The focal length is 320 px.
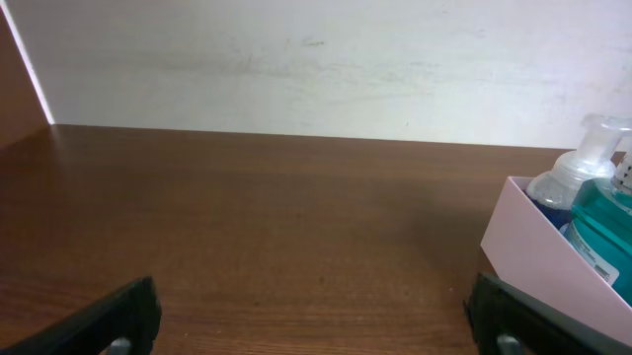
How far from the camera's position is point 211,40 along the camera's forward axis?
0.549 metres

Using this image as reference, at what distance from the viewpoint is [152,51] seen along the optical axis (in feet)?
1.845

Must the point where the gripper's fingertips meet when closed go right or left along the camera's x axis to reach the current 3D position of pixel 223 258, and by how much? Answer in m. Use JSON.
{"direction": "left", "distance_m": 0.099}

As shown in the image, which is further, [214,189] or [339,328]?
[214,189]

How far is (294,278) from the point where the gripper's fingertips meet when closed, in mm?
235

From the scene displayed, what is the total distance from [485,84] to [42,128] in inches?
32.94

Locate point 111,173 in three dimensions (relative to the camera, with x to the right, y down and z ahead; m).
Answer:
(-0.314, -0.008, 0.484)

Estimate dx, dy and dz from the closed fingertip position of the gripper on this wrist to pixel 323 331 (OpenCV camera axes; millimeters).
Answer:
(6, 96, 174)

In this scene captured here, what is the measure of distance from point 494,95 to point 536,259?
0.395 metres

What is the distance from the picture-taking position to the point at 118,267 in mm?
323

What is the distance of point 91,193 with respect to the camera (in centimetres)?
43.6

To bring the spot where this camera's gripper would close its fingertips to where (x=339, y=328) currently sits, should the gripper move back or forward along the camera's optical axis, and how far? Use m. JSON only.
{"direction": "forward", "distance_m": 0.178}

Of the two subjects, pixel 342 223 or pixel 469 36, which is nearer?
pixel 342 223

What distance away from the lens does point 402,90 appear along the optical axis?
1.891 feet

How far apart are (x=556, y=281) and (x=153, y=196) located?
0.453 m

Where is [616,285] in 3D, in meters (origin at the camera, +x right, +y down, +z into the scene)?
(0.198, 0.071, 0.210)

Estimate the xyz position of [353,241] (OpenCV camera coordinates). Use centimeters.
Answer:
(4.1, 7.3, 37.1)

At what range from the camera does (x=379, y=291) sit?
1.012 ft

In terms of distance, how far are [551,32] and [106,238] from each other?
71.1cm

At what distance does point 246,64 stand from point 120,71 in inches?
9.24

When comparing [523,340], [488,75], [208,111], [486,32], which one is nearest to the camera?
[523,340]

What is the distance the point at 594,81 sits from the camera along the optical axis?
55.2 centimetres

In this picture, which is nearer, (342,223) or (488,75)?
(342,223)

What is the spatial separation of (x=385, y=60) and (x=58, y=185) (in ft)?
1.771

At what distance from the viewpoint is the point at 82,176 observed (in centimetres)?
47.3

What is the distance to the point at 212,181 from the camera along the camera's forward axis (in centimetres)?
47.2

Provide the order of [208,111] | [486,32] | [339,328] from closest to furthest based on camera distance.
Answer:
[339,328] → [486,32] → [208,111]
